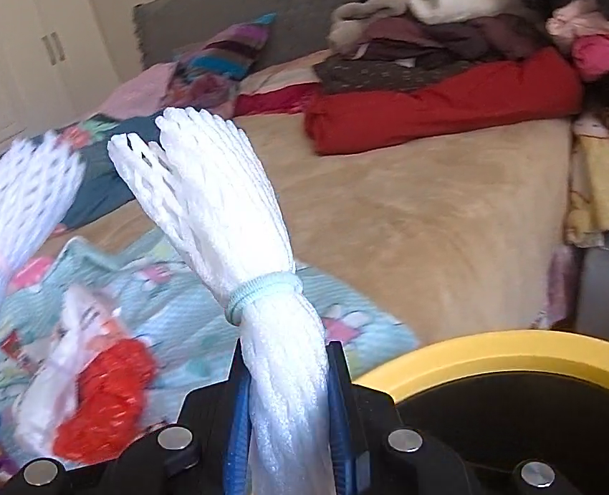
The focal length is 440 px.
Can you tell how far the point at [491, 56] is from the camera? Round it. Say it as you would aloud.
Answer: seventy-three centimetres
Going by depth from the camera, is the point at [33, 435] the nearer one relative to the point at [418, 443]? Answer yes or no.
Answer: no
how far away is the point at [491, 56] from the point at [208, 212]
Round it. Say it as you would aloud.
Answer: eighty-one centimetres
The point at [17, 234] is further than the point at [208, 212] by how much? Round it. Say it as you would aloud.
Answer: six centimetres
